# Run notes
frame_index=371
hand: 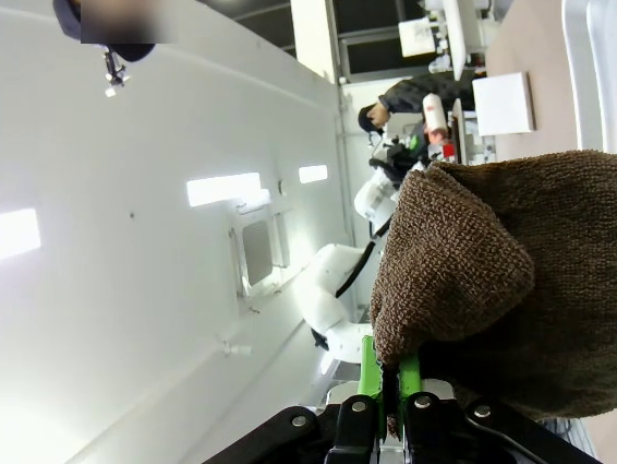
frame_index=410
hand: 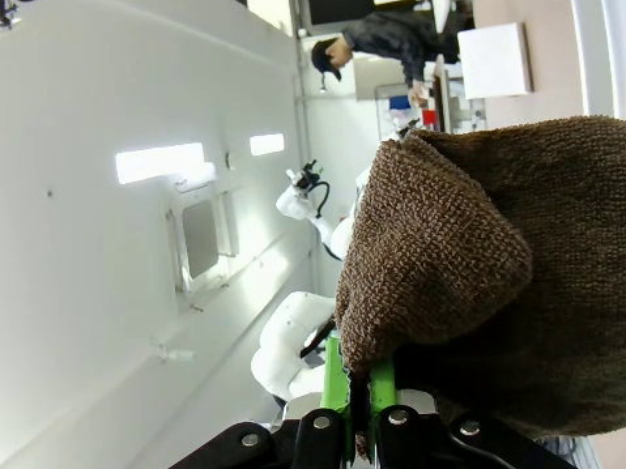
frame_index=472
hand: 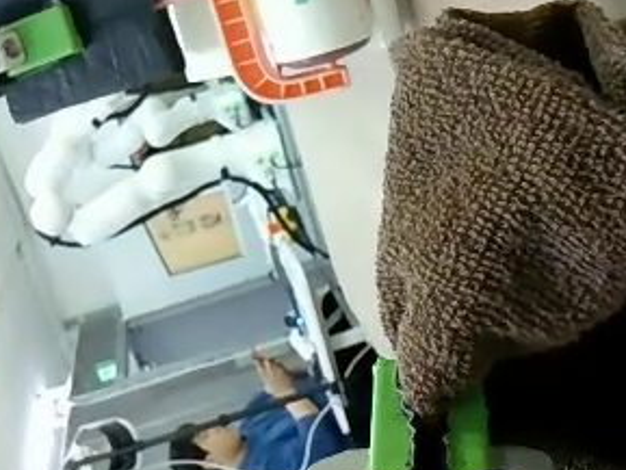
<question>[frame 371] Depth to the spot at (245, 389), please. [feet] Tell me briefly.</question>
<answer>Approximately 9.7 feet.</answer>
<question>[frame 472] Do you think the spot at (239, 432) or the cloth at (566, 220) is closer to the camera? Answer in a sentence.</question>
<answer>The nearer one is the cloth at (566, 220).</answer>
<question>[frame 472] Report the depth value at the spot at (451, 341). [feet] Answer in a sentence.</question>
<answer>It's 0.4 feet away.</answer>
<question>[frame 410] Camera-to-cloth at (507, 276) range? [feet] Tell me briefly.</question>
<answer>Somewhere near 0.4 feet.</answer>
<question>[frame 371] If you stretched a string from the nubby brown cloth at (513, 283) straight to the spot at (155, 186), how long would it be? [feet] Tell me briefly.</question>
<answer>Approximately 7.8 feet.</answer>
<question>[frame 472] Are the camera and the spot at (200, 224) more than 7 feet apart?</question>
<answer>yes</answer>
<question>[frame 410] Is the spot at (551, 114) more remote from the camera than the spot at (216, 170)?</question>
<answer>no</answer>
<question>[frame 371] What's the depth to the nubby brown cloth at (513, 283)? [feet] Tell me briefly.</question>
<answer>0.3 feet, roughly.</answer>
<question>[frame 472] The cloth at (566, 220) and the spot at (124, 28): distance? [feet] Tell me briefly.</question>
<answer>roughly 0.8 feet</answer>
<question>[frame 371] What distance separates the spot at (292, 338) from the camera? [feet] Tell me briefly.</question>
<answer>Maybe 12.6 feet.</answer>
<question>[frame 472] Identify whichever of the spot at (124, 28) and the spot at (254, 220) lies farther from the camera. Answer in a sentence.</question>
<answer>The spot at (254, 220) is deeper.</answer>
